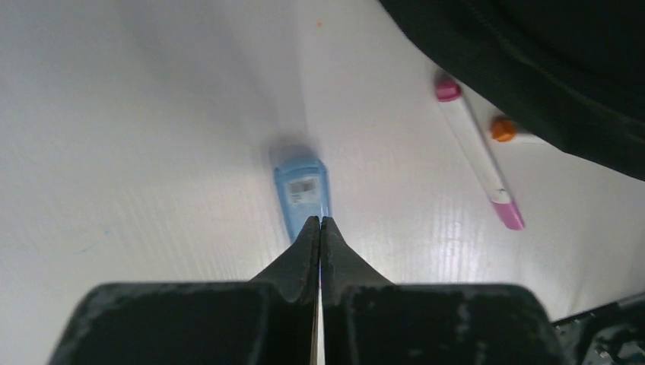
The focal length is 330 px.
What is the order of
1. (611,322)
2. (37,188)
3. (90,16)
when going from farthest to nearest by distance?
1. (611,322)
2. (37,188)
3. (90,16)

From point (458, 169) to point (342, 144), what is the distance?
0.08 metres

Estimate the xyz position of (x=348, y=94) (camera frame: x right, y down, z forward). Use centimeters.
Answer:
(1.2, -4.4, 16.1)

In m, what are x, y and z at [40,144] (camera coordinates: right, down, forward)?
(-0.120, -0.017, 0.137)

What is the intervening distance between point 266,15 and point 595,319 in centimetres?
39.6

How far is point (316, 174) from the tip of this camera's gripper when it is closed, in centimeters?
2.9

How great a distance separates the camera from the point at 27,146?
0.14 metres

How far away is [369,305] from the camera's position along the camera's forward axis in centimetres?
3.3

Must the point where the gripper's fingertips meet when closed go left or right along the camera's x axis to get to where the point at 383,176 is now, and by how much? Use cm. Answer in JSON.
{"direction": "right", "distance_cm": 3.6}

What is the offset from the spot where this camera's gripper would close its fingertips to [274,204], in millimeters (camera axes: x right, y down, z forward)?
(-26, -7, 28)

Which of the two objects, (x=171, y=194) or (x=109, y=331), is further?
(x=171, y=194)

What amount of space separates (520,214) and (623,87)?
0.328ft

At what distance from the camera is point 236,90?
147 mm

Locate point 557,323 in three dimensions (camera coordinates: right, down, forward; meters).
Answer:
(0.223, 0.134, 0.310)

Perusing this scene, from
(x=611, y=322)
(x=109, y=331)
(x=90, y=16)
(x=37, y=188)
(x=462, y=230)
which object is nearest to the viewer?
(x=109, y=331)

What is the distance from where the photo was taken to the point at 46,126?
0.14m

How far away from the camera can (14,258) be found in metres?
0.16

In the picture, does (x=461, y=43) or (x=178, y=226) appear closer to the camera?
(x=461, y=43)

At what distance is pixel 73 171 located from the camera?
14.5cm

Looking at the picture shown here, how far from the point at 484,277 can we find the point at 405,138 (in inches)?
5.70

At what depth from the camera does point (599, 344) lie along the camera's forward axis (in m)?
0.33

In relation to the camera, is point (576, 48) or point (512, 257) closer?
point (576, 48)

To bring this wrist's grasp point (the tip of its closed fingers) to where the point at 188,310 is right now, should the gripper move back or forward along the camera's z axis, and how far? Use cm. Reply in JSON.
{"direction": "back", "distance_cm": 11.7}

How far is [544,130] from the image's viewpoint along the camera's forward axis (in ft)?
0.55

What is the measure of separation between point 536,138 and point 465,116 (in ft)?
0.19

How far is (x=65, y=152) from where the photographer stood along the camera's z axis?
14.1cm
